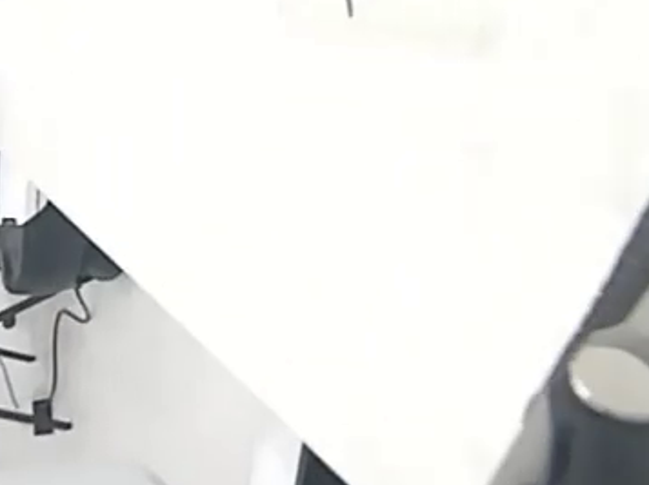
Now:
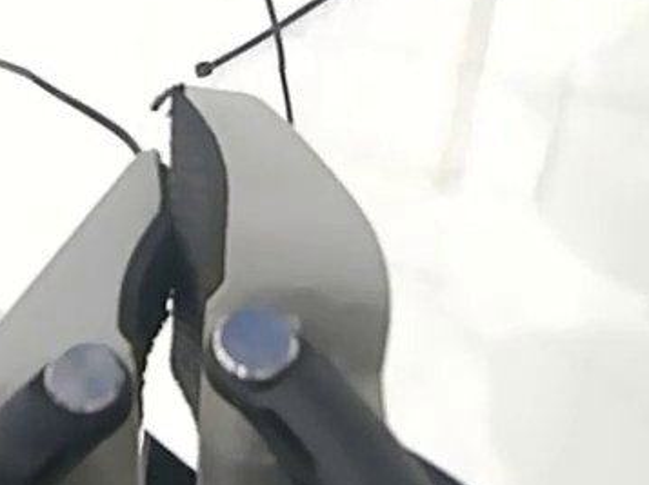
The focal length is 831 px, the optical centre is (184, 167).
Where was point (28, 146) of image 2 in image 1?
[148, 94]
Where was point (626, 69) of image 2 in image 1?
out of view
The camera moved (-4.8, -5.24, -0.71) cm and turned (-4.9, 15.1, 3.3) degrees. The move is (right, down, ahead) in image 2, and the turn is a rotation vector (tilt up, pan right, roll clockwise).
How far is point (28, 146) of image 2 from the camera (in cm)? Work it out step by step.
Same point in image 1: (148, 94)
Lens distortion: small
Corrected for the turn = (148, 94) rotated by (4.9, -15.1, -3.3) degrees = (-88, 25)
Parallax in y = 25 - 146 = -121 px
Pixels from centre = 25 - 167 = -142 px
Depth = (focal length × move down - pixels from centre × move ahead) / parallax = (831 × (-5.24) - (-142) × (-0.71)) / (-121) = (-4354.44 - 100.82) / (-121) = -4455.26 / (-121) = 36.8 cm
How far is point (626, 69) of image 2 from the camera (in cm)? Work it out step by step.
Same point in image 1: out of view, so can't triangulate
Depth ≈ 17.0 cm
